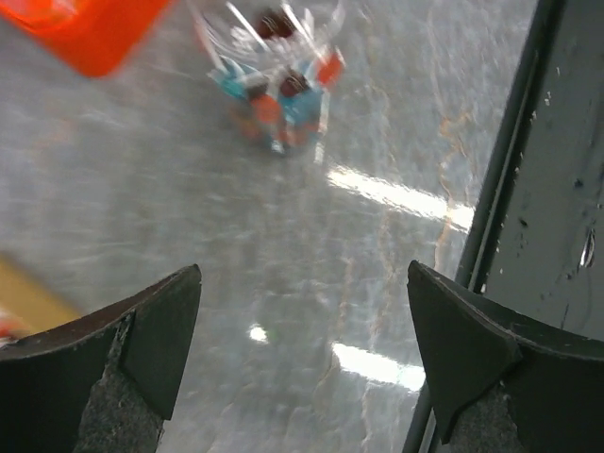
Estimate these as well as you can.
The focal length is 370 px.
Operator: Are the gripper fingertips closer than 14 inches to the orange tray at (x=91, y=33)? Return a boolean.
Robot: True
